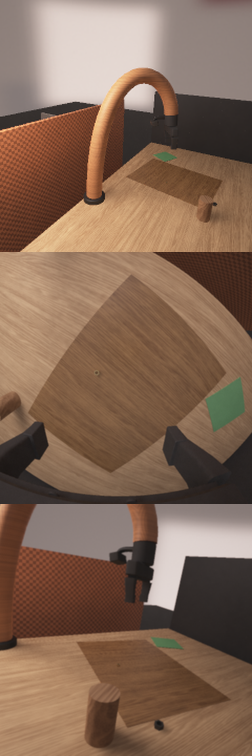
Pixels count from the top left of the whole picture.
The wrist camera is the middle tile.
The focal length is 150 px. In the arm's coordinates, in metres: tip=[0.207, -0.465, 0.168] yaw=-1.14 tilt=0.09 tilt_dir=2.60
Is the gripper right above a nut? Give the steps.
Nut: pixel (95, 373)
Where the gripper would land: (118, 378)
Error right in the image ≈ -0.045 m
Error up in the image ≈ 0.009 m
Image right, in the arm's axes = (cos(yaw), sin(yaw)) = (cos(-1.14), sin(-1.14)) = (0.418, -0.909)
Image up, in the arm's axes = (-sin(yaw), cos(yaw)) = (0.909, 0.418)
Move = error right * image right + error up * image up = -0.045 * (0.418, -0.909) + 0.009 * (0.909, 0.418) = (-0.011, 0.045) m
Goal = tip + move = (0.207, -0.465) + (-0.011, 0.045) = (0.196, -0.420) m
Length of the move = sqrt((-0.011)^2 + 0.045^2) = 0.046 m
Lined up (within 0.02 m)? 0.046 >= 0.02, so no
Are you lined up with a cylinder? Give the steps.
Cylinder: pixel (3, 406)
Where the gripper would land: (118, 378)
Error right in the image ≈ -0.256 m
Error up in the image ≈ -0.057 m
Image right, in the arm's axes = (cos(yaw), sin(yaw)) = (cos(-1.14), sin(-1.14)) = (0.418, -0.909)
Image up, in the arm's axes = (-sin(yaw), cos(yaw)) = (0.909, 0.418)
Move = error right * image right + error up * image up = -0.256 * (0.418, -0.909) + (-0.057) * (0.909, 0.418) = (-0.159, 0.209) m
Goal = tip + move = (0.207, -0.465) + (-0.159, 0.209) = (0.048, -0.256) m
Length of the move = sqrt((-0.159)^2 + 0.209^2) = 0.263 m
Lined up (within 0.02 m)? 0.263 >= 0.02, so no
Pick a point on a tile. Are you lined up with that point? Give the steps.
Tile: pixel (226, 404)
Where the gripper would land: (118, 378)
Error right in the image ≈ 0.261 m
Error up in the image ≈ -0.058 m
Image right, in the arm's axes = (cos(yaw), sin(yaw)) = (cos(-1.14), sin(-1.14)) = (0.418, -0.909)
Image up, in the arm's axes = (-sin(yaw), cos(yaw)) = (0.909, 0.418)
Move = error right * image right + error up * image up = 0.261 * (0.418, -0.909) + (-0.058) * (0.909, 0.418) = (0.056, -0.261) m
Goal = tip + move = (0.207, -0.465) + (0.056, -0.261) = (0.263, -0.726) m
Length of the move = sqrt(0.056^2 + (-0.261)^2) = 0.267 m
Lined up (within 0.02 m)? 0.267 >= 0.02, so no
